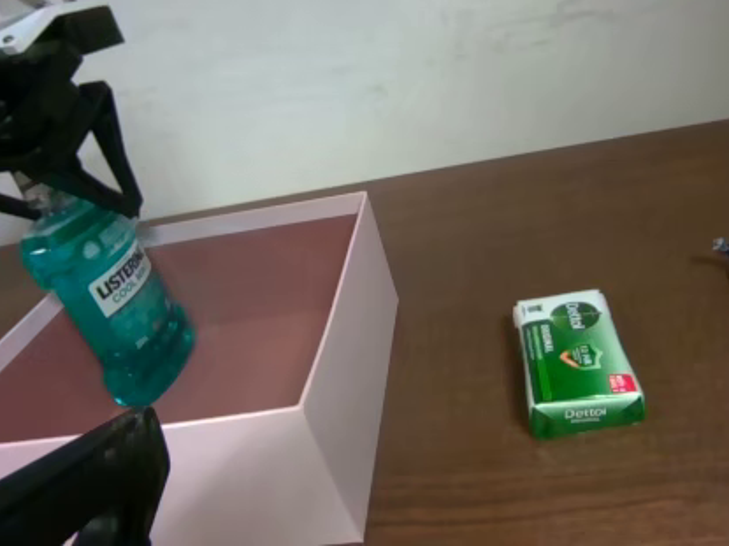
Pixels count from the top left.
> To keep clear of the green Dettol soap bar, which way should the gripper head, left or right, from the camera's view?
left
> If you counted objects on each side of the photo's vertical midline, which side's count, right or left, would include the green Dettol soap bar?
right
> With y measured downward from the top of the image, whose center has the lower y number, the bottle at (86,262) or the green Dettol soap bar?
the bottle
